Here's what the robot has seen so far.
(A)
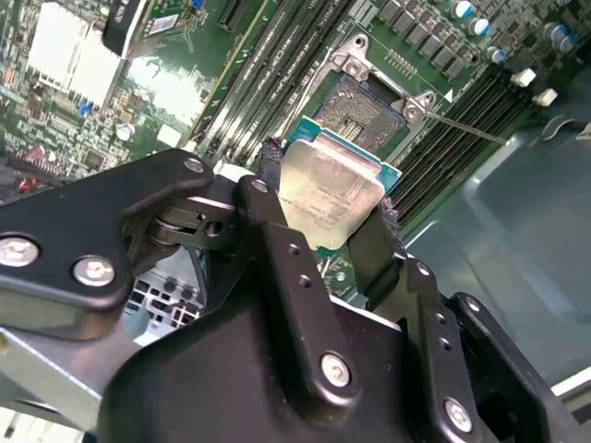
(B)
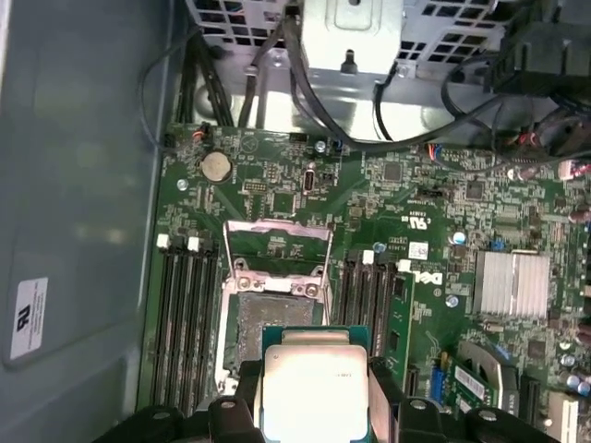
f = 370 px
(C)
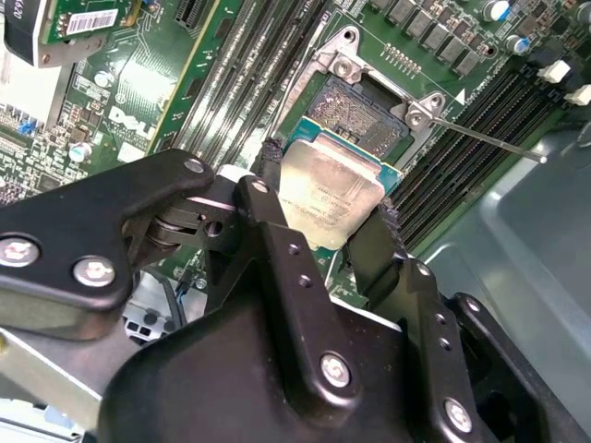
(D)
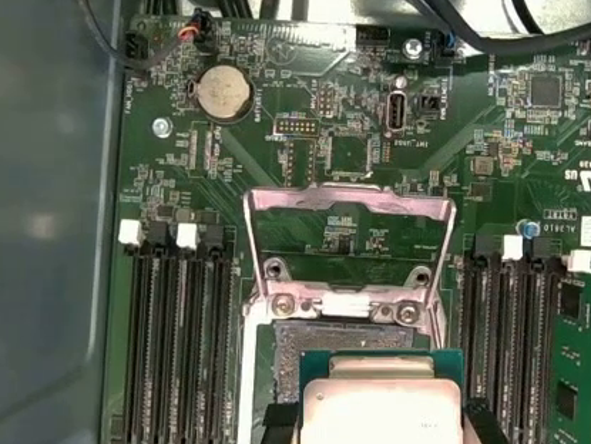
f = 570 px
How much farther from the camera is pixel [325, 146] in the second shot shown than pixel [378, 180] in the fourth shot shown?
1.7 in
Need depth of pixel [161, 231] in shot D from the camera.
About 8.0 in
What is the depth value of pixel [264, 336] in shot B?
About 6.0 in
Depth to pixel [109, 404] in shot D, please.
About 8.7 in
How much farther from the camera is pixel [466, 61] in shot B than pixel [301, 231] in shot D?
1.3 in
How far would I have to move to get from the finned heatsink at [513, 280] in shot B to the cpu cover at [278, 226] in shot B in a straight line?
About 6.3 in
